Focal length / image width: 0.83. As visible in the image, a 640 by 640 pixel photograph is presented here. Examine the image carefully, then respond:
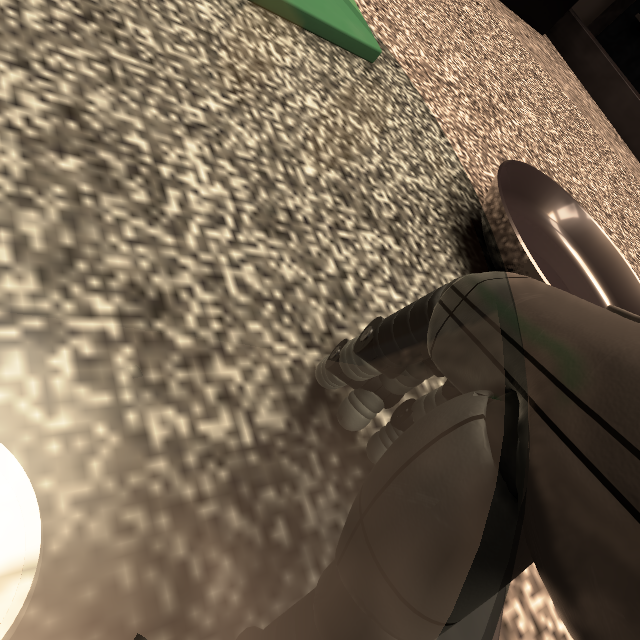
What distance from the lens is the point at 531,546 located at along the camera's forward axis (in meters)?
0.07

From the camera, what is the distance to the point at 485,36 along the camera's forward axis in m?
0.73

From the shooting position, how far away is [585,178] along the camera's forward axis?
0.65 metres

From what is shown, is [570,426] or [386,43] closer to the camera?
[570,426]

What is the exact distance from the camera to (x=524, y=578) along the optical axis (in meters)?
0.21

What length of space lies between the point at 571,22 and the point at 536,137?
27.74 inches

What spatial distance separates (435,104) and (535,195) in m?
0.12

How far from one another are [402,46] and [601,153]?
0.49 m

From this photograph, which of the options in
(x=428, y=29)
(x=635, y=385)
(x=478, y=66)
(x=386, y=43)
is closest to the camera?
(x=635, y=385)

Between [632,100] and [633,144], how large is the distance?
3.34 inches

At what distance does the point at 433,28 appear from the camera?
0.57 m

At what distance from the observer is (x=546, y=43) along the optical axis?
107.8cm

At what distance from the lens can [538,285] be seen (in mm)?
100

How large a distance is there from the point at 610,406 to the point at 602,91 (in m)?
1.22

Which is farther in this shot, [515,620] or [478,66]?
[478,66]

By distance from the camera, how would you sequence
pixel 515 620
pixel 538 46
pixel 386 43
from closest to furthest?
pixel 515 620, pixel 386 43, pixel 538 46

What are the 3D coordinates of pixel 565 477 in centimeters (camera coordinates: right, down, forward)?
(2.7, 1.7, 5.9)

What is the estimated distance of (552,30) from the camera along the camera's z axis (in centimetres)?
113.3

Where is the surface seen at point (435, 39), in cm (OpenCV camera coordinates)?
(12.0, -29.1, 55.3)

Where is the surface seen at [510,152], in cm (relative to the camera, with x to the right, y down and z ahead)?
(18.0, -15.9, 50.6)

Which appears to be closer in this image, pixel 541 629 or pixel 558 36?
pixel 541 629

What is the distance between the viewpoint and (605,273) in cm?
40.2
